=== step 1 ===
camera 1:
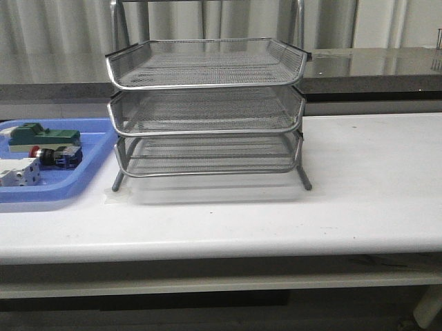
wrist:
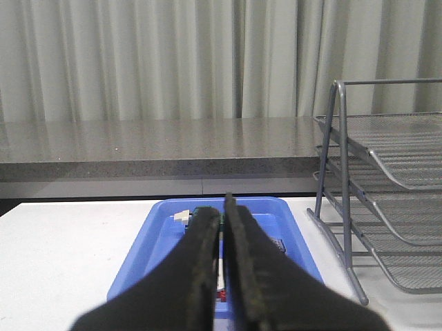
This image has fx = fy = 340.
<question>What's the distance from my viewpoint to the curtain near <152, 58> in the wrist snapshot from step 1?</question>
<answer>Approx. 1.23 metres.</answer>
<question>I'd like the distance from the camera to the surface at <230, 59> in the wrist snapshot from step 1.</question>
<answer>Approx. 1.22 metres.</answer>
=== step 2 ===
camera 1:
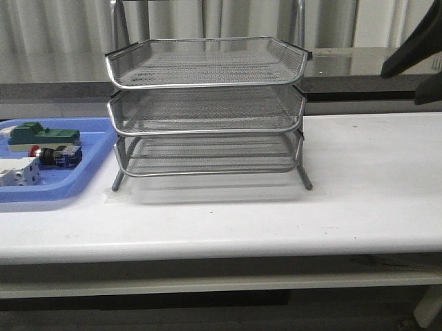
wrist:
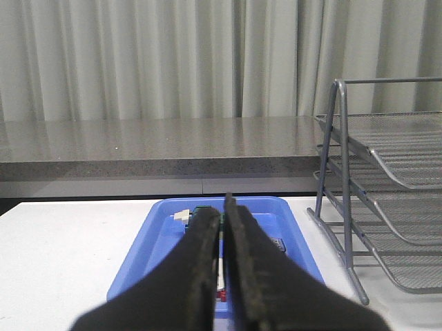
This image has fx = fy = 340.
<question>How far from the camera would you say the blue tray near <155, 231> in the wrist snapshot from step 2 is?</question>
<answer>Approx. 0.59 metres.</answer>
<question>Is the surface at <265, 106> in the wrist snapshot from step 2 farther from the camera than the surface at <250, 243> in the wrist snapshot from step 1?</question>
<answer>Yes.</answer>
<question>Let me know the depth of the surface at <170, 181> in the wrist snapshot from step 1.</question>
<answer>Approx. 0.76 metres.</answer>
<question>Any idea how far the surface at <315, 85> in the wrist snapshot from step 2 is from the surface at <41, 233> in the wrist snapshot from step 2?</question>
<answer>Approx. 1.01 metres.</answer>
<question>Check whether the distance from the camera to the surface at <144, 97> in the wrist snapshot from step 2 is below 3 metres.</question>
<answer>Yes.</answer>
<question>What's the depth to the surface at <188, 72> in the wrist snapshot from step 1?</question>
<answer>Approx. 1.26 metres.</answer>
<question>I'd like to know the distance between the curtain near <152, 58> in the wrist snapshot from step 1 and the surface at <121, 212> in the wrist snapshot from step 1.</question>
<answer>Approx. 0.70 metres.</answer>
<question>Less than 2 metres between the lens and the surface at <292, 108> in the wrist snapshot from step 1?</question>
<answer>Yes.</answer>
